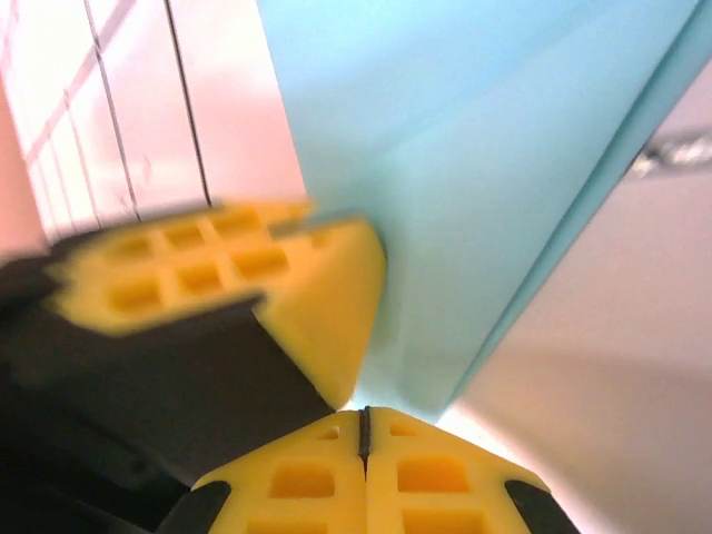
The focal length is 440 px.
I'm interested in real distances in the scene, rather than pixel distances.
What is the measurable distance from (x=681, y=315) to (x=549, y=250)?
2.2cm

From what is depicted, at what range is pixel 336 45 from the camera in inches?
4.10

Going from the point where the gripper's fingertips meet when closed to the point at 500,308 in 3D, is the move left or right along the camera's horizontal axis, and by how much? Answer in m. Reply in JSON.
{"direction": "right", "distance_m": 0.027}

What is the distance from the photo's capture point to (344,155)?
11.1 centimetres

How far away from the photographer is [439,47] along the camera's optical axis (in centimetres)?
8.4

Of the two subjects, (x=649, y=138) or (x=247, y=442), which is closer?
(x=649, y=138)

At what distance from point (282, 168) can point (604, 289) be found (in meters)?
0.094

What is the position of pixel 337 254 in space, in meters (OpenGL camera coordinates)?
(-0.004, 0.004, -0.089)

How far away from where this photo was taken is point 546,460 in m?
0.088

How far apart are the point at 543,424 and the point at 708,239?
45 millimetres

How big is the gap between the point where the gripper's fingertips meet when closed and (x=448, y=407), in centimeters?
2.4

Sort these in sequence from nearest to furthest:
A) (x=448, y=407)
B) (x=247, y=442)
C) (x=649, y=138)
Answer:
(x=649, y=138), (x=247, y=442), (x=448, y=407)

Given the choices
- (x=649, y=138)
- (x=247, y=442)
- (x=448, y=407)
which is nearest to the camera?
(x=649, y=138)

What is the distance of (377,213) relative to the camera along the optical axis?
107mm

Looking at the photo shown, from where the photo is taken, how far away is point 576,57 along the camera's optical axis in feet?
0.221

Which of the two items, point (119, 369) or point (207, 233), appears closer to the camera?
point (119, 369)

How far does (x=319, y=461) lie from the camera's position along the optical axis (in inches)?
2.76

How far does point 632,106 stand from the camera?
0.208 ft

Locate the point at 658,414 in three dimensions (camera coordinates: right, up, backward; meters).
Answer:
(0.049, -0.023, -0.071)

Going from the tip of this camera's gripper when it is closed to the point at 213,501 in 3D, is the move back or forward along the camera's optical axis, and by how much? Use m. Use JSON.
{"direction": "back", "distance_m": 0.034}

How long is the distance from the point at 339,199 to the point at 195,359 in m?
0.061

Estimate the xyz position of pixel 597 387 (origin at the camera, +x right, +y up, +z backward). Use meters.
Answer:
(0.043, -0.020, -0.077)

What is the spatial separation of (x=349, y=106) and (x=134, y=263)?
60 millimetres

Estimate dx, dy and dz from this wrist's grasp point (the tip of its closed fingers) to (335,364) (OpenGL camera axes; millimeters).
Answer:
(-6, 16, 5)

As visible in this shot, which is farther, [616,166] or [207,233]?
[207,233]

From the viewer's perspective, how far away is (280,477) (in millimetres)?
71

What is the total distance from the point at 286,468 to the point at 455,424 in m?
0.049
